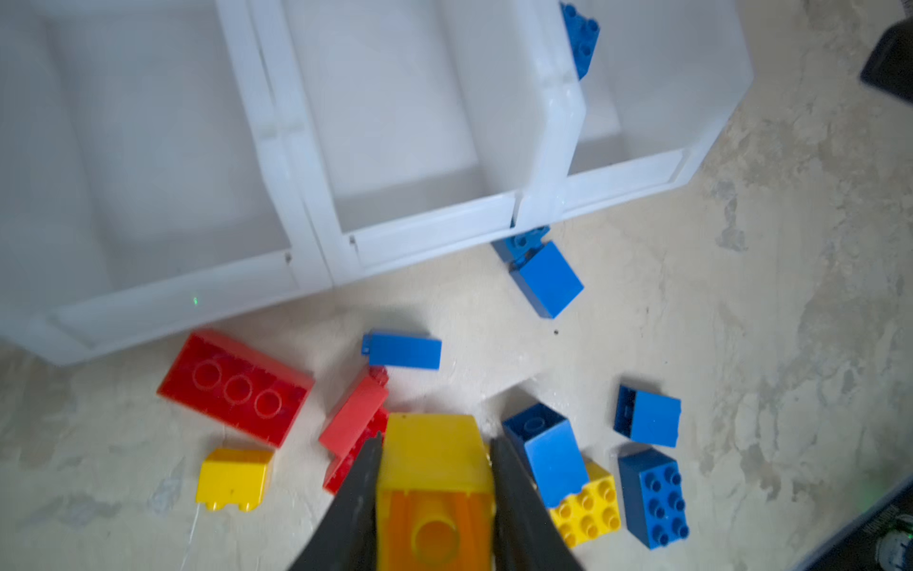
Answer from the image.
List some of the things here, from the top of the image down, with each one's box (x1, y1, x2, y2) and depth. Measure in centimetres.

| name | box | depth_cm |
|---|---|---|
| white plastic bin | [251, 0, 583, 283] | 20.7 |
| white plastic bin | [561, 0, 753, 217] | 21.3 |
| blue toy block | [561, 3, 600, 79] | 19.2 |
| blue toy block | [492, 226, 550, 268] | 20.1 |
| blue toy block | [510, 242, 584, 318] | 20.7 |
| red toy block | [157, 330, 314, 447] | 16.2 |
| blue toy block | [361, 330, 442, 370] | 16.8 |
| red toy block | [319, 367, 389, 457] | 16.3 |
| blue toy block | [614, 385, 681, 448] | 21.6 |
| blue toy block | [503, 403, 589, 509] | 18.4 |
| red toy block | [323, 407, 389, 495] | 16.9 |
| blue toy block | [618, 449, 690, 550] | 20.8 |

